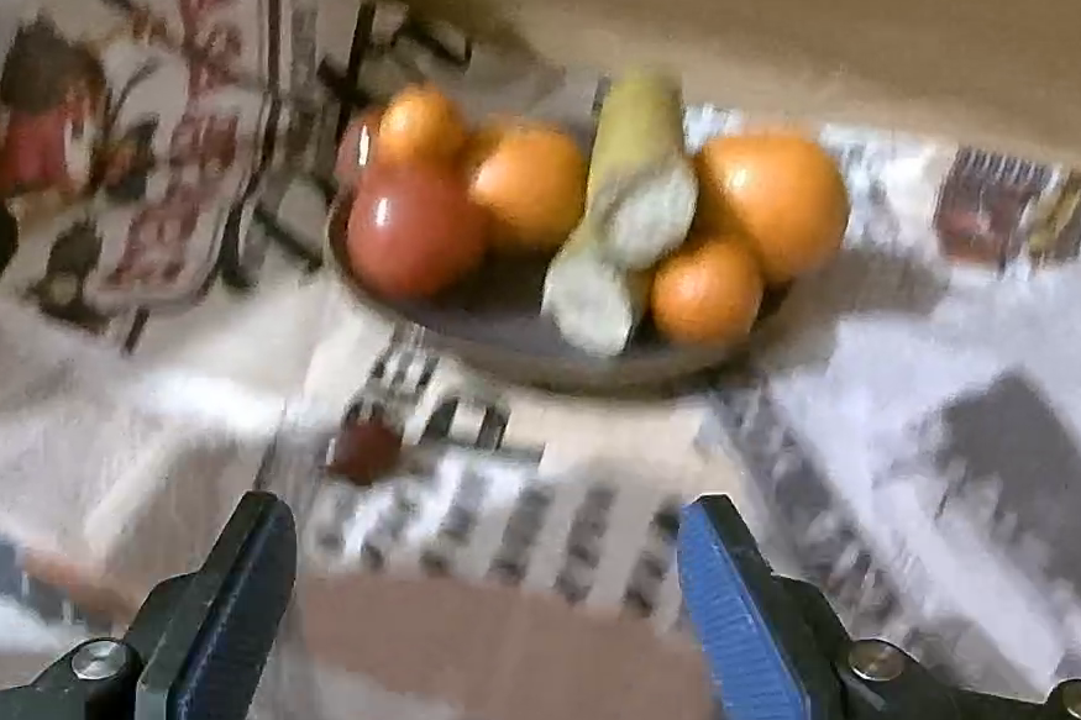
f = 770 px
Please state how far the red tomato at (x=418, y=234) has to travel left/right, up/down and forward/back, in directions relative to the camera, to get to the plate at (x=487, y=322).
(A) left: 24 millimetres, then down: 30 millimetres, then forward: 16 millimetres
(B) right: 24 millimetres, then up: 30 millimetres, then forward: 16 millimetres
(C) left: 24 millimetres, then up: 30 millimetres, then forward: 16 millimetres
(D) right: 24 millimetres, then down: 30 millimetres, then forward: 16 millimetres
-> (D)
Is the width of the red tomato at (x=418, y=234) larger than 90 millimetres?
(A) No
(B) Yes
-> (A)
